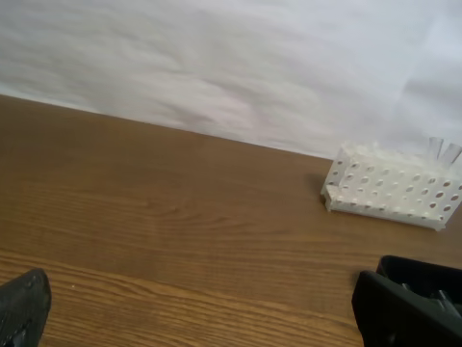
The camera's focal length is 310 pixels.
the white perforated rack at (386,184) side relative to gripper (left/right) - right
the white perforated rack observed depth - 17.8 inches
